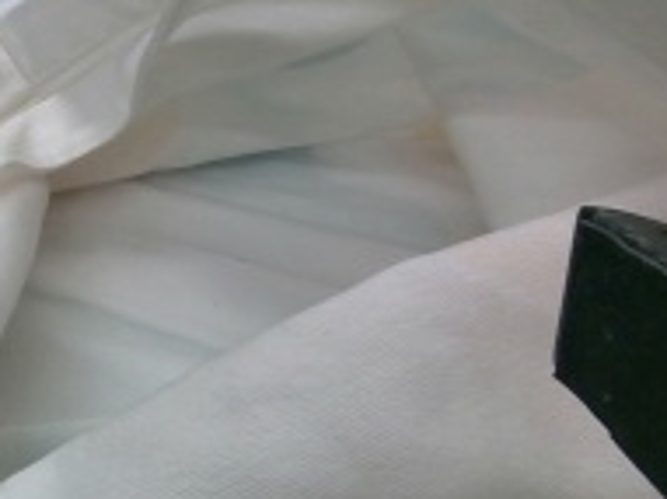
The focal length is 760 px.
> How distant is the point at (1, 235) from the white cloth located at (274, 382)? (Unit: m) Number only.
0.108
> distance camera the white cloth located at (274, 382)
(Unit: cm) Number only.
14.1
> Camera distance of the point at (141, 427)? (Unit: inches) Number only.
5.5
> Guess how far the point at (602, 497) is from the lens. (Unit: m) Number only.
0.146
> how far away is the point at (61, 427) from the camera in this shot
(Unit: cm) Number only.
21.7
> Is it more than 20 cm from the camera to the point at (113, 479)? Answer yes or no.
no
